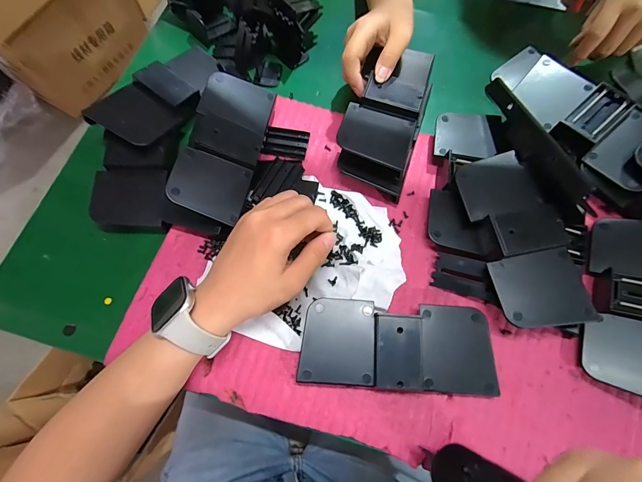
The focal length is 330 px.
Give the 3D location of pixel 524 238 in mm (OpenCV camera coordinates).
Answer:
(175, -2, 286)

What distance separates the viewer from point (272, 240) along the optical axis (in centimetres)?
24.3

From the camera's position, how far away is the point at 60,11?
1116mm

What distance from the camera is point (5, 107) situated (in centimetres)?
133.0

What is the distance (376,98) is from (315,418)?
30.0 cm

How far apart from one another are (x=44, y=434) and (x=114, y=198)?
0.702 ft

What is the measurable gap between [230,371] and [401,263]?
0.189m

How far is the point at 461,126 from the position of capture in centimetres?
36.2

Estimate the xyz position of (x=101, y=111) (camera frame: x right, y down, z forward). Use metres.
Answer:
(-0.229, -0.135, 0.344)

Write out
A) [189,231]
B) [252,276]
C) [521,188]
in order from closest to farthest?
[252,276] → [521,188] → [189,231]

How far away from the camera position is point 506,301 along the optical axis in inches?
11.08

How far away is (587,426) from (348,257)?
24.5cm

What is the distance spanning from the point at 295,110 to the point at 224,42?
152 millimetres

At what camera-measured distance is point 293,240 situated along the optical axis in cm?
25.2

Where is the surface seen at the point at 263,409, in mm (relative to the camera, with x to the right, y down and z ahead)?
(-50, 146, 286)

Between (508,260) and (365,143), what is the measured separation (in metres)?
0.168

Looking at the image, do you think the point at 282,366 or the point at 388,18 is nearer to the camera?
the point at 282,366

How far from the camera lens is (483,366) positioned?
0.914 feet

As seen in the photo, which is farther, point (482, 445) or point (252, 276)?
point (482, 445)

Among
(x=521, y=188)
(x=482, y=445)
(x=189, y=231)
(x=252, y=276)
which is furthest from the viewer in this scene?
(x=189, y=231)

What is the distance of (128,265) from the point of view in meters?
0.389

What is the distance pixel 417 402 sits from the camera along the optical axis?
28.6 centimetres

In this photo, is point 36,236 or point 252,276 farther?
point 36,236
